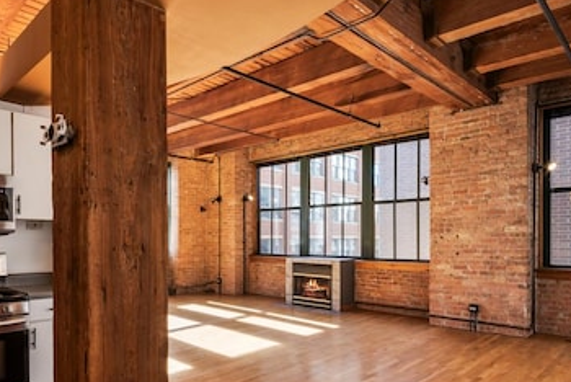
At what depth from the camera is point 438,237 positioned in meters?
6.06

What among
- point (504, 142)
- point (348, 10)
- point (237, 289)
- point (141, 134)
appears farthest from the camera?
point (237, 289)

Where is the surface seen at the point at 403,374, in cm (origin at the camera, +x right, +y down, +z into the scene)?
(111, 173, 392)

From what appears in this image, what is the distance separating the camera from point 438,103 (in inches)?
226

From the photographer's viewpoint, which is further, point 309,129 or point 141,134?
point 309,129

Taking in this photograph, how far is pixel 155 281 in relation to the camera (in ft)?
6.37

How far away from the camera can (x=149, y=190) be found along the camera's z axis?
1948mm

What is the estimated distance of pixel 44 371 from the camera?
2.79m

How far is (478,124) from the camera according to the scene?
577 centimetres

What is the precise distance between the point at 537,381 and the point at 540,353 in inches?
38.7

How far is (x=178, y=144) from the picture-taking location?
338 inches

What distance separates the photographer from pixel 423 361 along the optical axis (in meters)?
4.32

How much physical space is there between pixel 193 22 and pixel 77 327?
5.10 feet

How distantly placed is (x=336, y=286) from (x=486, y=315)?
7.91ft

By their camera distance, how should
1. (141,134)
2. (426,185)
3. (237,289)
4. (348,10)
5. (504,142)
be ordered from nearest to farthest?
(141,134) → (348,10) → (504,142) → (426,185) → (237,289)

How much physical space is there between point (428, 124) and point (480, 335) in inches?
123

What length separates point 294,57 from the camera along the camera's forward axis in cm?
511

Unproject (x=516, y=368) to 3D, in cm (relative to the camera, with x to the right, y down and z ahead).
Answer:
(225, 173, 409)

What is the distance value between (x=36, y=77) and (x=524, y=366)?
193 inches

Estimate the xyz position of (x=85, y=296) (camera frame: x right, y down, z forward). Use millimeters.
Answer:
(-813, 432, 1716)

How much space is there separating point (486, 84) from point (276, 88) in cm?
257

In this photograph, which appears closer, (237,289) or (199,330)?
(199,330)

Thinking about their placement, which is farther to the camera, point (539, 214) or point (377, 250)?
point (377, 250)
